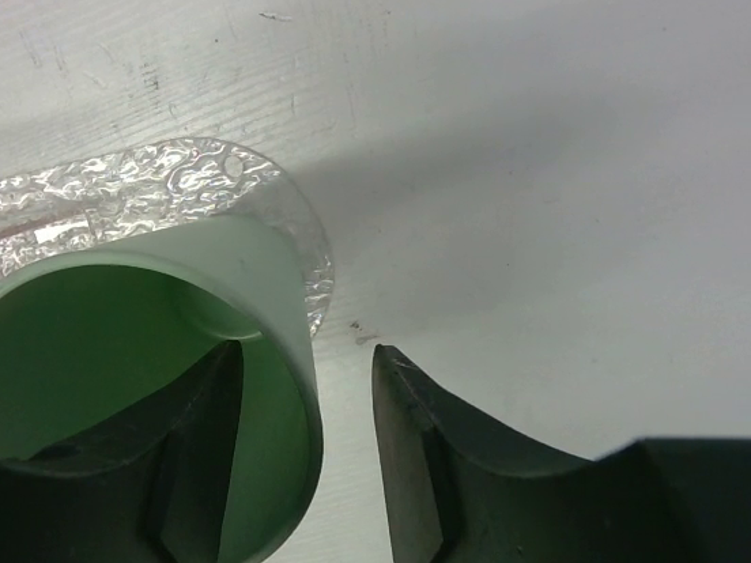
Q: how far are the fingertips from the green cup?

2.8in

